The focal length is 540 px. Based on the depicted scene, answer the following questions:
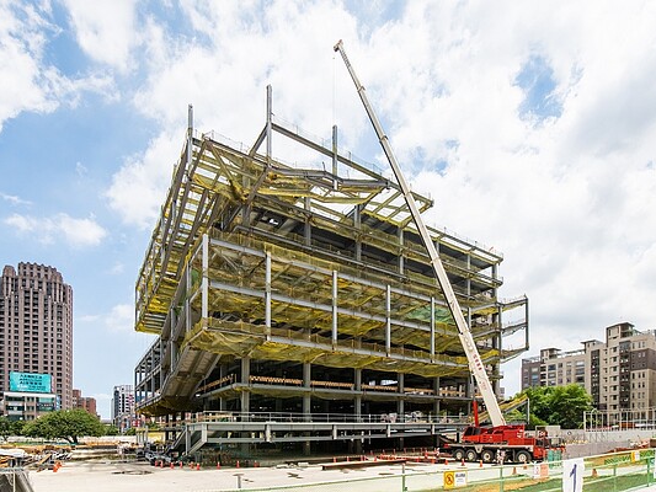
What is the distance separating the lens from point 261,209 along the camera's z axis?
53.3 m

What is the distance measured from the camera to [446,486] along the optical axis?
15.2 m

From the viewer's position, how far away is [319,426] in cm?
4453

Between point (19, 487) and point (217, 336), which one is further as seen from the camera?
point (217, 336)

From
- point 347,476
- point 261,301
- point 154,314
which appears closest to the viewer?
point 347,476

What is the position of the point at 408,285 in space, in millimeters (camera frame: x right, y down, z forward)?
(8374, 4197, 57041)

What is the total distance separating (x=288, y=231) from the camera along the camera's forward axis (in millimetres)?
58495

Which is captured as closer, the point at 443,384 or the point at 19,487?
the point at 19,487

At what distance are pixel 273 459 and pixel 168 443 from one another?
809 inches

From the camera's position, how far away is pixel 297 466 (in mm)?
39308

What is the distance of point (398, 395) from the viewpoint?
184 feet

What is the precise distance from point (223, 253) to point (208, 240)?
200cm

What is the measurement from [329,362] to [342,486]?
35.4 metres

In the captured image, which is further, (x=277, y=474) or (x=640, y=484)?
(x=277, y=474)

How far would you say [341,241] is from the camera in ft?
205

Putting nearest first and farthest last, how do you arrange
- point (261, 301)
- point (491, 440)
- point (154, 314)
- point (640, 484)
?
point (640, 484)
point (491, 440)
point (261, 301)
point (154, 314)

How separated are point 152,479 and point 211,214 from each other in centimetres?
2540

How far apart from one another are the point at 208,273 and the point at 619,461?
3040 cm

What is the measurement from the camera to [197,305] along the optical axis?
146 ft

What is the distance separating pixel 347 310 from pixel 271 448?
18.9 metres

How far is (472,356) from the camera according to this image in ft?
129

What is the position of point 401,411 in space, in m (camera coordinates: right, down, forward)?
(7.61, 17.08, 56.16)

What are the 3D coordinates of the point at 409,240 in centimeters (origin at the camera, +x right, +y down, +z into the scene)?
(1024, -69, 6870)
